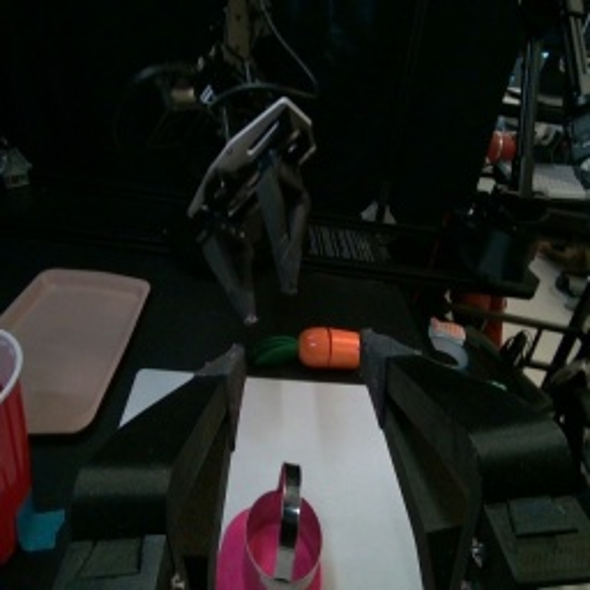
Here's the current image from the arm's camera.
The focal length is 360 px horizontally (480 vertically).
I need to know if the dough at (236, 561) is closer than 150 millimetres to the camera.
no
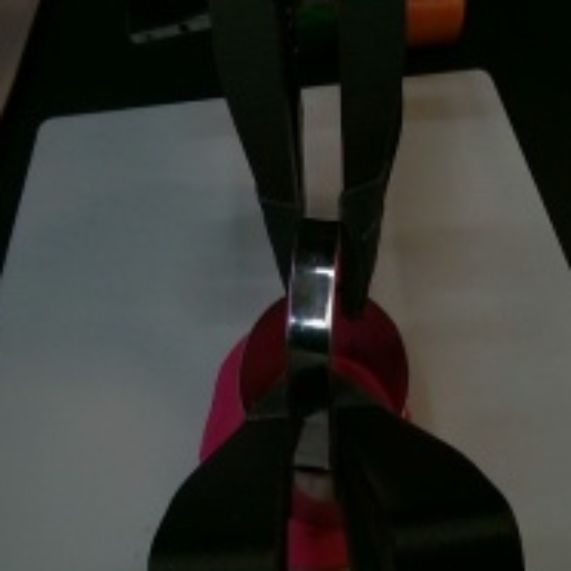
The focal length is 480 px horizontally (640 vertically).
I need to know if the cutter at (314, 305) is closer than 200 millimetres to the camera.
yes
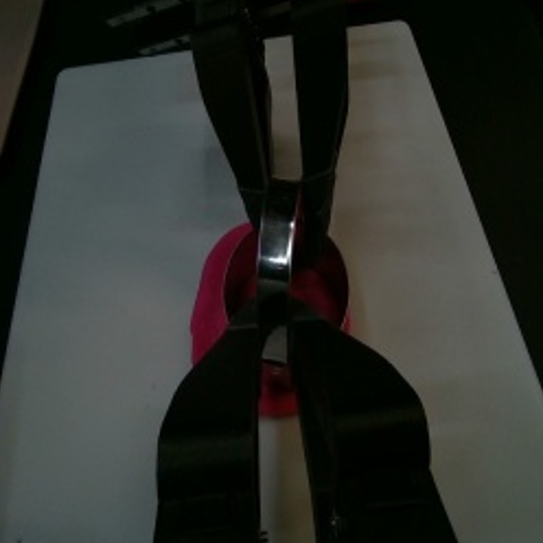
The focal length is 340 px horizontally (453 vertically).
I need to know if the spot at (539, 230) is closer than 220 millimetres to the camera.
yes
